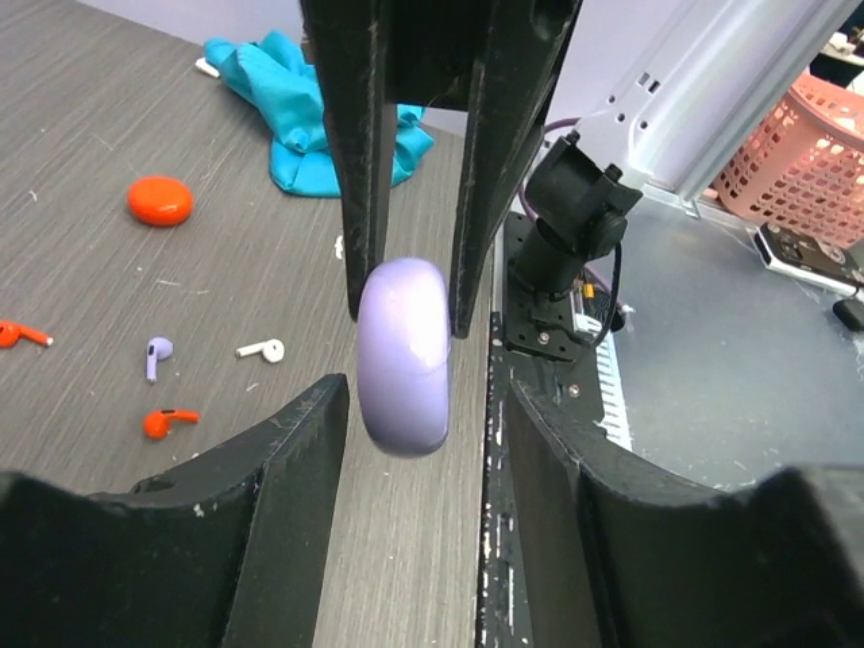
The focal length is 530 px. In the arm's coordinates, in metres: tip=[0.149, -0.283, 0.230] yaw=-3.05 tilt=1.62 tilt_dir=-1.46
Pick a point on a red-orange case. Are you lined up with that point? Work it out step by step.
Red-orange case: pixel (161, 200)
Spot straight below the gripper: (424, 386)
Error right in the image: about -0.180 m
Error up in the image: about 0.280 m
Image right, in the arm's axes = (cos(yaw), sin(yaw)) = (cos(-3.05), sin(-3.05)) = (-0.996, -0.091)
Image up, in the arm's axes = (-sin(yaw), cos(yaw)) = (0.091, -0.996)
Move = error right * image right + error up * image up = -0.180 * (-0.996, -0.091) + 0.280 * (0.091, -0.996) = (0.205, -0.263) m
Goal = tip + move = (0.149, -0.283) + (0.205, -0.263) = (0.354, -0.546) m
Distance to move = sqrt(0.205^2 + (-0.263)^2) = 0.333 m
Lined up (within 0.02 m)? 0.333 >= 0.02, so no
